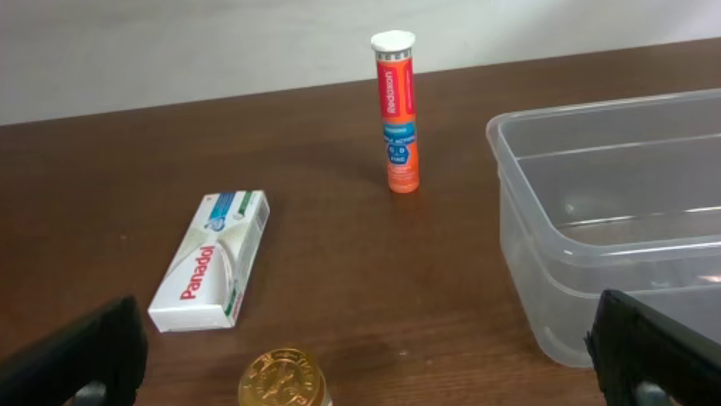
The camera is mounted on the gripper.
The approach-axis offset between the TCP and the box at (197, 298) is 6 inches.
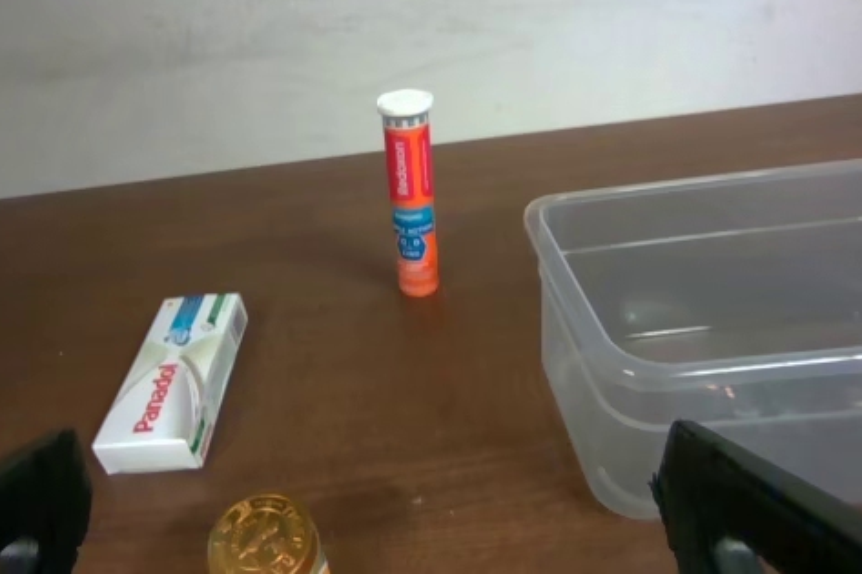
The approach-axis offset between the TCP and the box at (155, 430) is 6 inches.
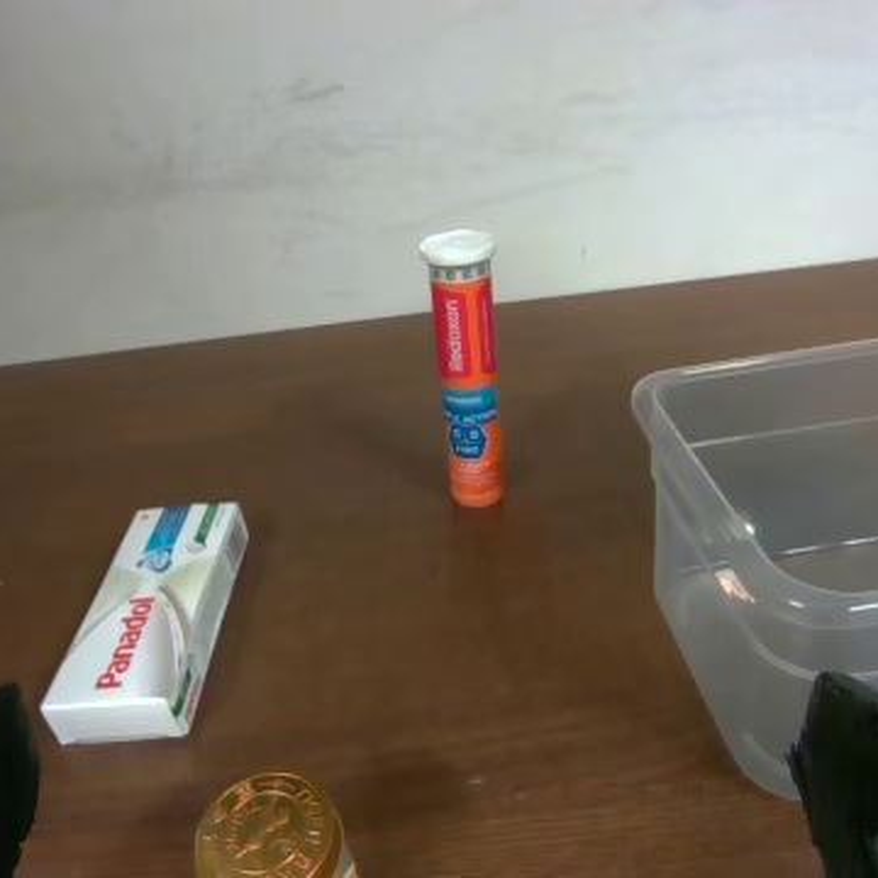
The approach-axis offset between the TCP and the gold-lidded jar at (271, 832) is 3 inches.
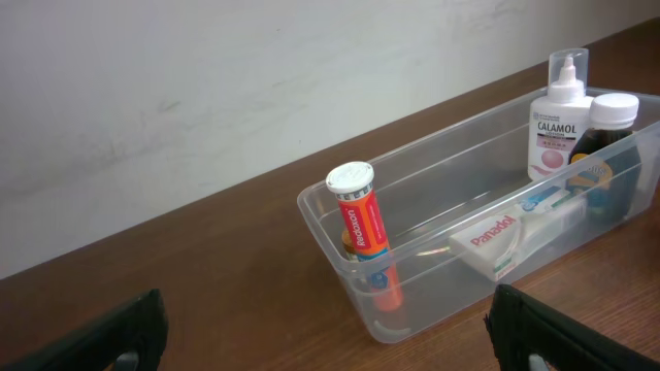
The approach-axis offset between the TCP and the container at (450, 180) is 10 inches.
